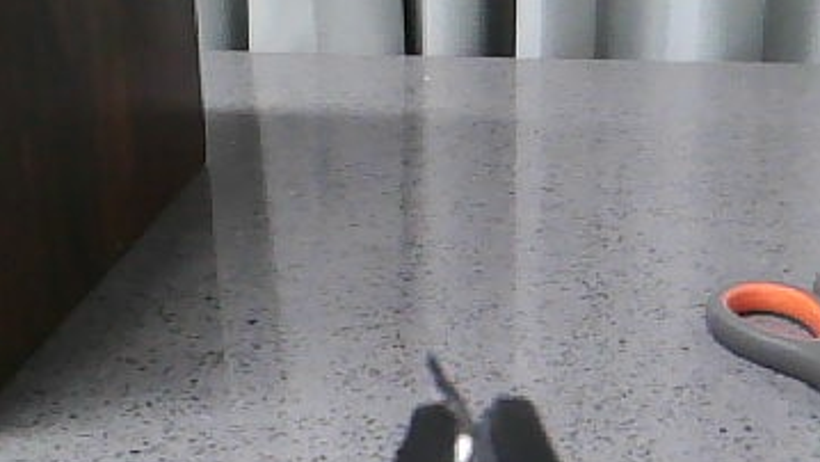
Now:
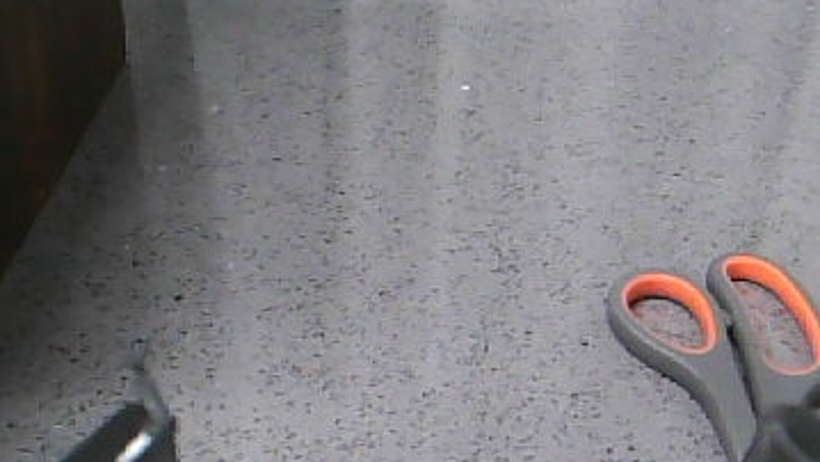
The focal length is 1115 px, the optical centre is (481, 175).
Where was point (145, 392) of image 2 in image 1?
[215, 390]
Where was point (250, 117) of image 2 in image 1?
[327, 197]
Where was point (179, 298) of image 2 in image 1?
[253, 322]
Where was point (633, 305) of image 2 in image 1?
[735, 313]
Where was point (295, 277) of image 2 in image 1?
[373, 305]
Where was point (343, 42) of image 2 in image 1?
[419, 147]
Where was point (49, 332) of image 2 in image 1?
[118, 348]
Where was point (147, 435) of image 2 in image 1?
on the gripper
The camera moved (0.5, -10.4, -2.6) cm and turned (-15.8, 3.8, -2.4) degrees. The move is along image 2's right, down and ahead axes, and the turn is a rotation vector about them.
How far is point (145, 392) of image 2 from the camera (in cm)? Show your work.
In image 1: (215, 390)
Lens distortion: small
Corrected for the turn = (215, 390) rotated by (15.8, -3.8, 2.4) degrees = (137, 68)
Disparity in y = 68 - 392 = -324 px
Pixels from centre = 68 - 175 = -107 px
Depth = (focal length * move down - pixels from centre * move ahead) / disparity = (1115 * (-10.4) - (-107) * (-2.6)) / (-324) = (-11596 - 278.2) / (-324) = -11874.2 / (-324) = 36.6 cm
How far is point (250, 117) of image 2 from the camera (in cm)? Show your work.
In image 1: (327, 197)
Lens distortion: small
Corrected for the turn = (327, 197) rotated by (15.8, -3.8, 2.4) degrees = (250, -127)
Disparity in y = -127 - 117 = -244 px
Pixels from centre = -127 - 175 = -302 px
Depth = (focal length * move down - pixels from centre * move ahead) / disparity = (1115 * (-10.4) - (-302) * (-2.6)) / (-244) = (-11596 - 785.2) / (-244) = -12381.2 / (-244) = 50.7 cm
